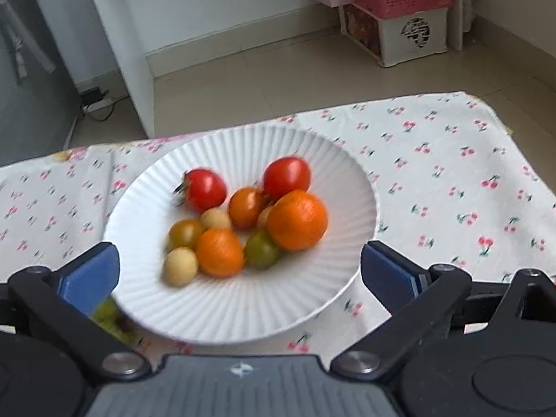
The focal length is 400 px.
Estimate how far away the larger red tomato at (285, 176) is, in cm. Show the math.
Physical size ≈ 3.8 cm
Edge pixels: (263, 184), (309, 168)
Size in the image = √((309 − 263)² + (184 − 168)²) = 49 px
Depth = focal length × physical size ÷ size in the image = 400 × 3.8 ÷ 49 = 31.0 cm
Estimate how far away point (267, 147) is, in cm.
36.0
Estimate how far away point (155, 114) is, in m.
1.20
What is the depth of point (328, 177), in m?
0.32
